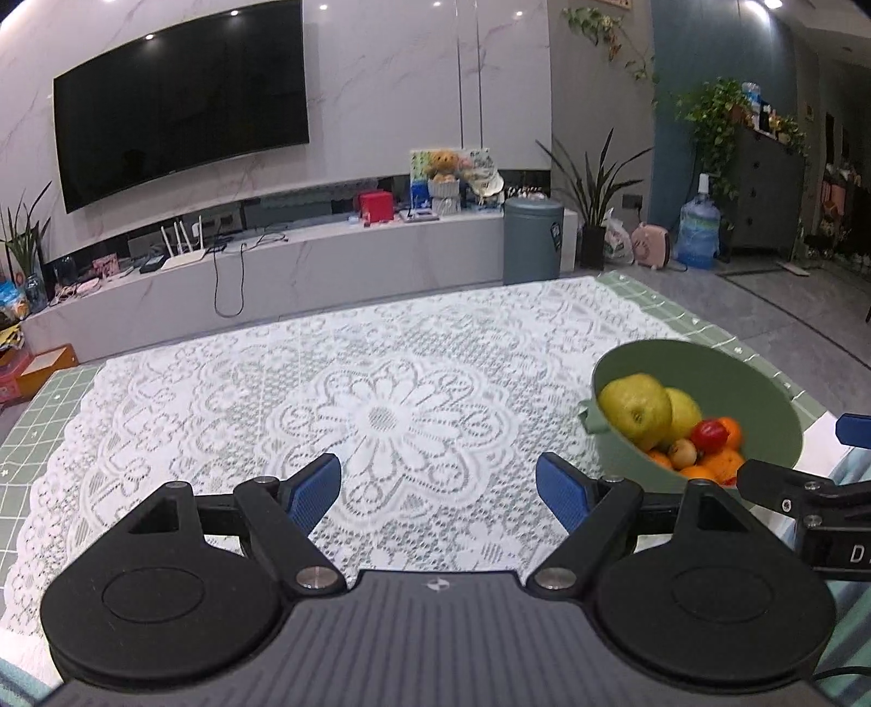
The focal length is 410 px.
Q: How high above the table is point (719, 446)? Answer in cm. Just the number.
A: 4.4
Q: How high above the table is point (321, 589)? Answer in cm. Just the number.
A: 19.4
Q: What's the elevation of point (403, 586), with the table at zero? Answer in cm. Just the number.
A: 19.4
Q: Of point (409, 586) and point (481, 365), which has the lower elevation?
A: point (481, 365)
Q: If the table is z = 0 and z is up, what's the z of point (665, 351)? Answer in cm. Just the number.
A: 7.0
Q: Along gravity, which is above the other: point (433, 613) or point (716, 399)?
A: point (433, 613)
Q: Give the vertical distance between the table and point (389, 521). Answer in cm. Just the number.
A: 0.0
